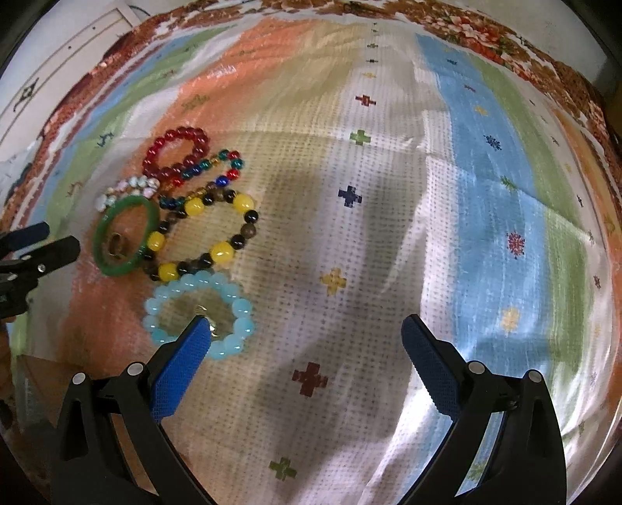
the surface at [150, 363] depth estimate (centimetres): 6.7
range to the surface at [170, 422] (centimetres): 10.7
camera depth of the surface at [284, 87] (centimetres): 20.7
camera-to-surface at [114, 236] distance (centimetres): 15.5
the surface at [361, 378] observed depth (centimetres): 11.5
